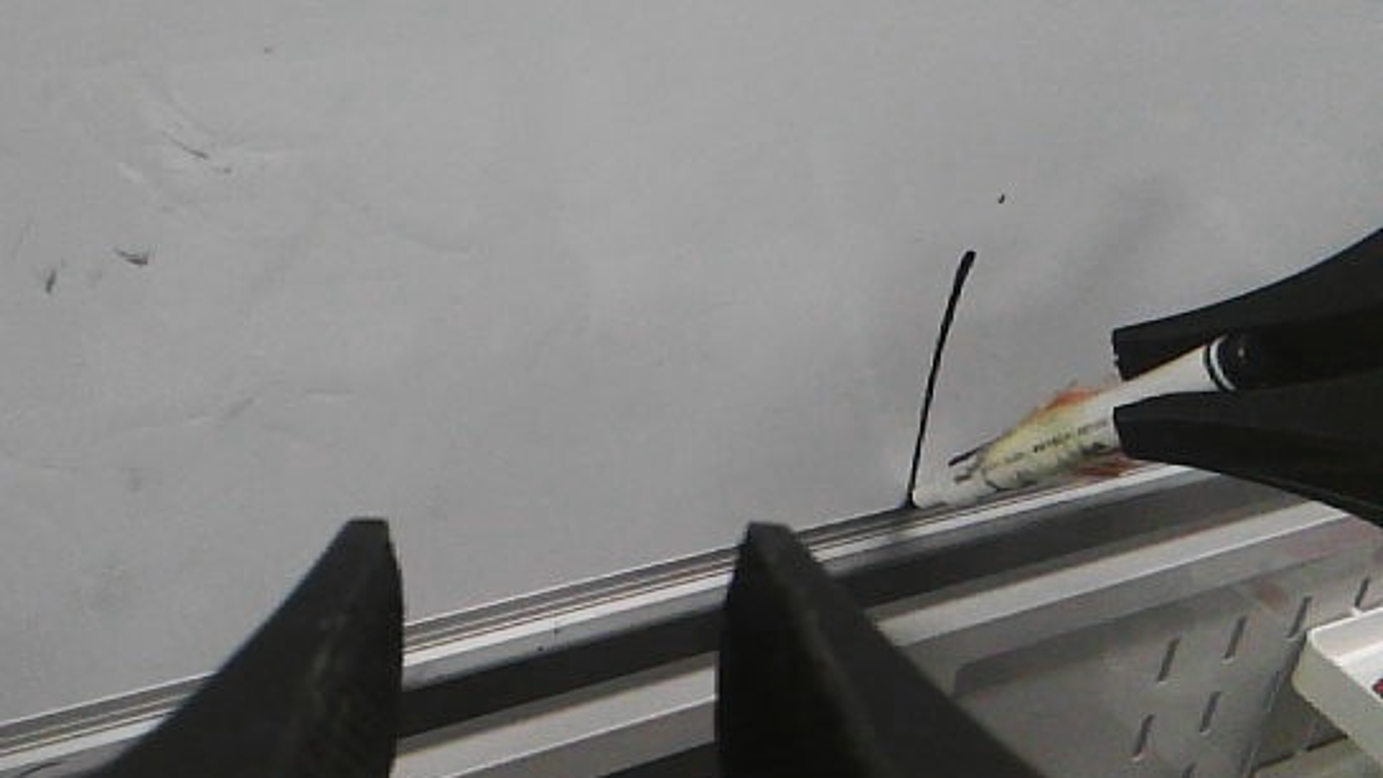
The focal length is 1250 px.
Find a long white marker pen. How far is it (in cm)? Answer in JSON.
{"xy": [1069, 438], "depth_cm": 33.8}
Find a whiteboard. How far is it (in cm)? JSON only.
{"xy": [471, 120], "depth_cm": 29.4}
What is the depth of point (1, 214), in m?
0.260
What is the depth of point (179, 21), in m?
0.259
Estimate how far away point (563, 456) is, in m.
0.343
